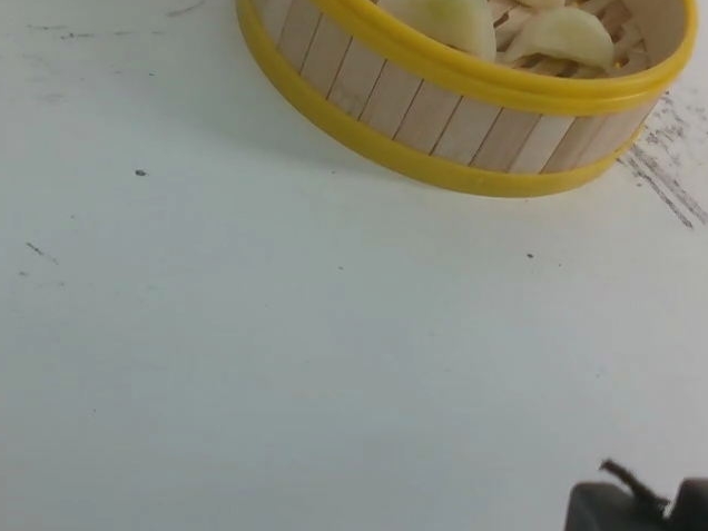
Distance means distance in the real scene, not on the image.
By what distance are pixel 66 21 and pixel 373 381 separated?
0.22 metres

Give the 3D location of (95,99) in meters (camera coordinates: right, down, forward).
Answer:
(-0.111, -0.071, 0.426)

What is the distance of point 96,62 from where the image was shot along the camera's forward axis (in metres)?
0.44

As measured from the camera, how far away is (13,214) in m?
0.37

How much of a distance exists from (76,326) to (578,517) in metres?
0.26

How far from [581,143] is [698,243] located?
0.09m

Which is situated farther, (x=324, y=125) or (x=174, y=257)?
(x=324, y=125)

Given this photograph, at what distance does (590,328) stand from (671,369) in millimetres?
37

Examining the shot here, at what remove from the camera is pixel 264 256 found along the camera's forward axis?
0.40 metres

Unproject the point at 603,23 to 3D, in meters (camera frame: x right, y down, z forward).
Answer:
(0.126, -0.123, 0.532)

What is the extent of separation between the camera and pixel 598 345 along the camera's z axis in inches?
16.91

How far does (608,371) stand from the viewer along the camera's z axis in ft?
1.38

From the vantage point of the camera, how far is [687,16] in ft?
1.64

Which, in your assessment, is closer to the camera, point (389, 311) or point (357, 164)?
point (389, 311)

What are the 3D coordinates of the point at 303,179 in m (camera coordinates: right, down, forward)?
(-0.022, -0.037, 0.436)

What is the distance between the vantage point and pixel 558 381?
409 mm

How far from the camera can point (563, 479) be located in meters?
0.38

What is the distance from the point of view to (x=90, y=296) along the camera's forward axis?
359mm

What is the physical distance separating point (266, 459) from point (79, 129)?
0.541 feet

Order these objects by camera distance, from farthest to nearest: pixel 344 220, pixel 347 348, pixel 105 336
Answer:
1. pixel 344 220
2. pixel 347 348
3. pixel 105 336

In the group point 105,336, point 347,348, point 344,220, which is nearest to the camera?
point 105,336

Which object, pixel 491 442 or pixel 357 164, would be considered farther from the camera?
pixel 357 164

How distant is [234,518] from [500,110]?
210 millimetres
